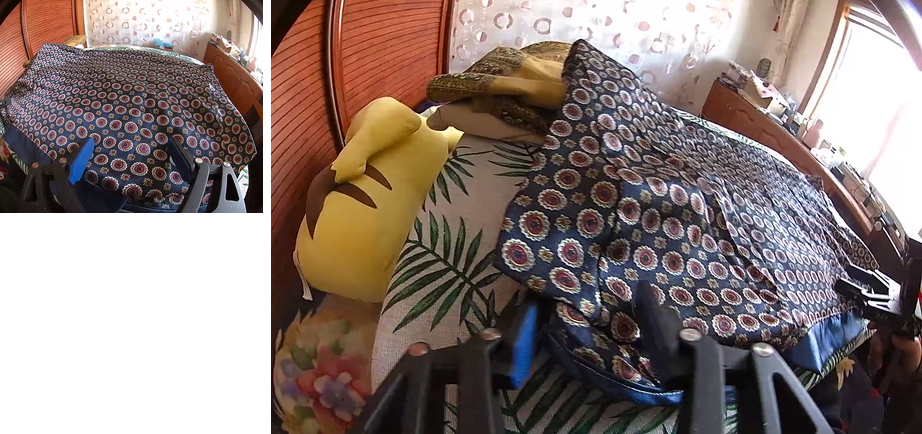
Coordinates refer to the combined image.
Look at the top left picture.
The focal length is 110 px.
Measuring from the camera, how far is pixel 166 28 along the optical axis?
1.44 meters

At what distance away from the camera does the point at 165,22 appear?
1.36 metres

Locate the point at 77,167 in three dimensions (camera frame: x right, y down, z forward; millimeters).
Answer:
(-43, 48, 70)

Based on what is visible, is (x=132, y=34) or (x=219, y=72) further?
(x=132, y=34)

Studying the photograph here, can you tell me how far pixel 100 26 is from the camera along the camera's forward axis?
1.61m

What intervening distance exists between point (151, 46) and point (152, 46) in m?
0.01

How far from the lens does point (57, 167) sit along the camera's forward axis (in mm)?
59

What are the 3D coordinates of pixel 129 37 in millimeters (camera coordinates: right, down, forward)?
(-34, -1255, 1695)

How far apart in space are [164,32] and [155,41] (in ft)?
0.79

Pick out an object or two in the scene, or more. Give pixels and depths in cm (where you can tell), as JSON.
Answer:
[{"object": "patterned curtain", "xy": [140, 22], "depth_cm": 145.3}, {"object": "garment", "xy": [131, 95]}, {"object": "wooden cabinet", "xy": [237, 81]}]

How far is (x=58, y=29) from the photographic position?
0.69 meters

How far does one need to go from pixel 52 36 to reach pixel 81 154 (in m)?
1.14

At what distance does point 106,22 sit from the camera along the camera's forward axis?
1536 millimetres

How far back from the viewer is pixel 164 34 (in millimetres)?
1528

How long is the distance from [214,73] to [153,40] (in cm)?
116.8

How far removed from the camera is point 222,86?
105.8 cm

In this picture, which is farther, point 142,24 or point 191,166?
point 142,24

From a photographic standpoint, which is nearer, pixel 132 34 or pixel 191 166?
pixel 191 166
